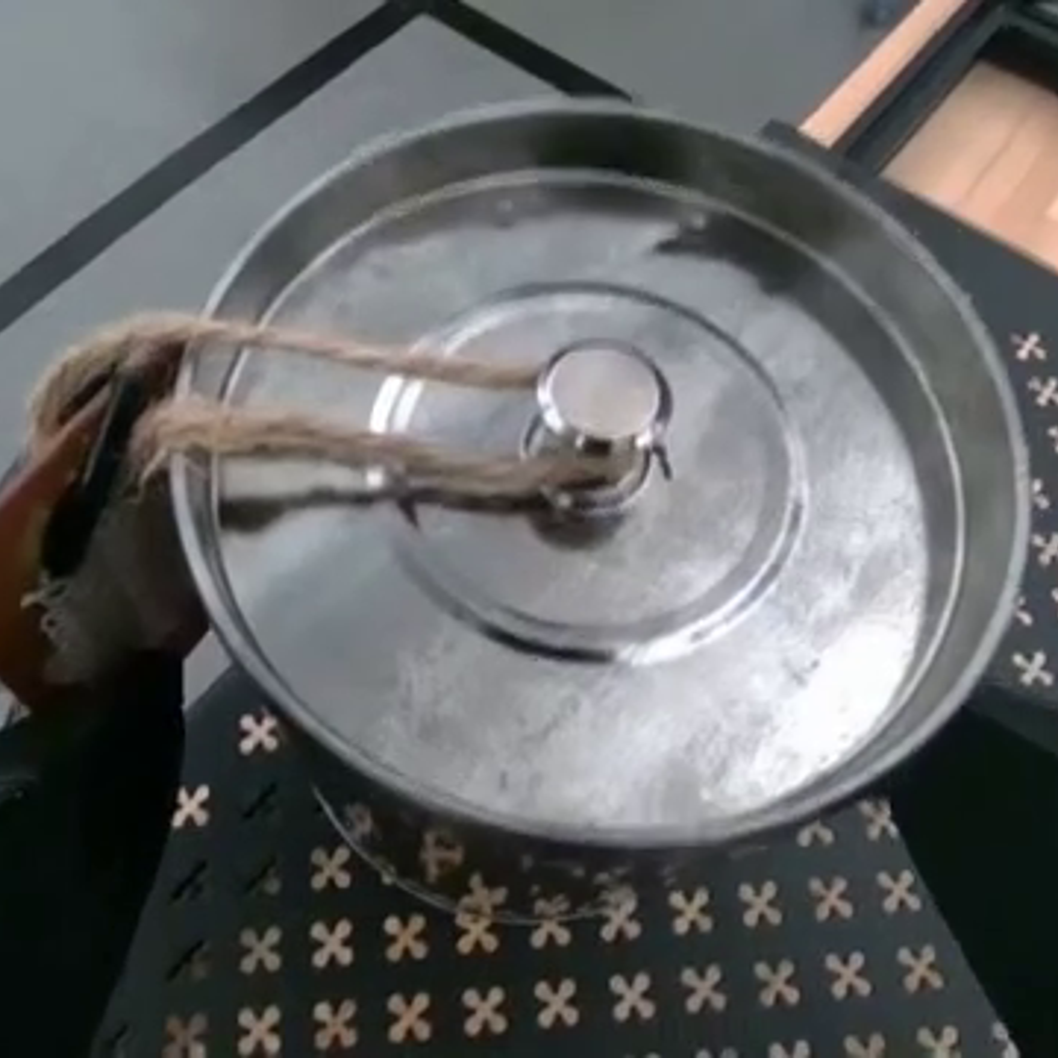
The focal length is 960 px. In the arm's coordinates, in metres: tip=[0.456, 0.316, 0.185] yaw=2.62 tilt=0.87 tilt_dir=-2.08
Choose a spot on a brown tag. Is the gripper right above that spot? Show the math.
Brown tag: pixel (48, 574)
Going straight down, the gripper lands at: (539, 703)
Error right in the picture: about -0.049 m
Error up in the picture: about 0.004 m
Picture right, in the arm's axes = (cos(yaw), sin(yaw)) = (cos(2.62), sin(2.62)) = (-0.867, 0.498)
Picture up, in the arm's axes = (-sin(yaw), cos(yaw)) = (-0.498, -0.867)
Move = error right * picture right + error up * picture up = -0.049 * (-0.867, 0.498) + 0.004 * (-0.498, -0.867) = (0.040, -0.028) m
New position = tip + move = (0.456, 0.316) + (0.040, -0.028) = (0.496, 0.288) m
Length of the move = sqrt(0.040^2 + (-0.028)^2) = 0.049 m
Lined up (within 0.02 m)? 0.049 >= 0.02, so no
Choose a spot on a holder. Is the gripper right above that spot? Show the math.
Holder: pixel (606, 483)
Going straight down, the gripper lands at: (539, 703)
Error right in the picture: about 0.006 m
Error up in the picture: about 0.012 m
Picture right, in the arm's axes = (cos(yaw), sin(yaw)) = (cos(2.62), sin(2.62)) = (-0.867, 0.498)
Picture up, in the arm's axes = (-sin(yaw), cos(yaw)) = (-0.498, -0.867)
Move = error right * picture right + error up * picture up = 0.006 * (-0.867, 0.498) + 0.012 * (-0.498, -0.867) = (-0.011, -0.007) m
New position = tip + move = (0.456, 0.316) + (-0.011, -0.007) = (0.445, 0.309) m
Length of the move = sqrt((-0.011)^2 + (-0.007)^2) = 0.013 m
Lined up (within 0.02 m)? 0.013 < 0.02, so yes
